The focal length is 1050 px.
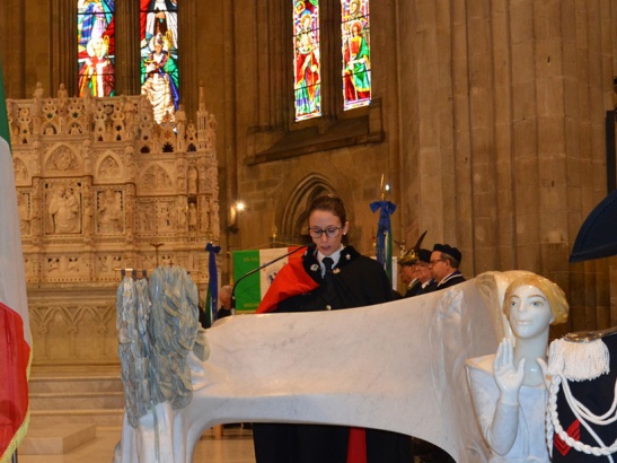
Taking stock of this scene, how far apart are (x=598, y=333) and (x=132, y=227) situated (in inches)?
425

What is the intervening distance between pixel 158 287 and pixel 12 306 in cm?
63

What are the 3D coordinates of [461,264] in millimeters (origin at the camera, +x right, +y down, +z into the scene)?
(1525, 335, 10559)

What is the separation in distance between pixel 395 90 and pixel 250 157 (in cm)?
333

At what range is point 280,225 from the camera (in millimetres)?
17760

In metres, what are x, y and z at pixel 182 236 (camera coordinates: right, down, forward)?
(-1.52, 0.06, 12.61)

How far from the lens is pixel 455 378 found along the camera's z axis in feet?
9.86

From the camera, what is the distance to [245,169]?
18574mm

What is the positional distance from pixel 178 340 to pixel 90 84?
1692 centimetres

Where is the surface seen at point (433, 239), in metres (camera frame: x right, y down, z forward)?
(1.30, 0.09, 11.01)

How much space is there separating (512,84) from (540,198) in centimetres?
119

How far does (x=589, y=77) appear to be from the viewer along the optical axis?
1043 centimetres

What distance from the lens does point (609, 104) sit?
10.7 meters

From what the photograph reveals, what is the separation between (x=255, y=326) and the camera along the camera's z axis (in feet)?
11.2

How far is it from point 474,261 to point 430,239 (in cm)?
75

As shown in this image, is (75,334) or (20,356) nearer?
(20,356)

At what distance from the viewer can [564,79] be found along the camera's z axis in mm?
10216

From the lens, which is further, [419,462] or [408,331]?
[419,462]

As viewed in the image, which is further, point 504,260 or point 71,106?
point 71,106

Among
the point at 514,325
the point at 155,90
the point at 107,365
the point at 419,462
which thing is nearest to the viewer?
the point at 514,325

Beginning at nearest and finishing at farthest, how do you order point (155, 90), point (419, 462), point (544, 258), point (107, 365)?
1. point (419, 462)
2. point (544, 258)
3. point (107, 365)
4. point (155, 90)

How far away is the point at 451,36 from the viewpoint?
35.7 feet

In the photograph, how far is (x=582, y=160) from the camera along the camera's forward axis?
10.2 meters
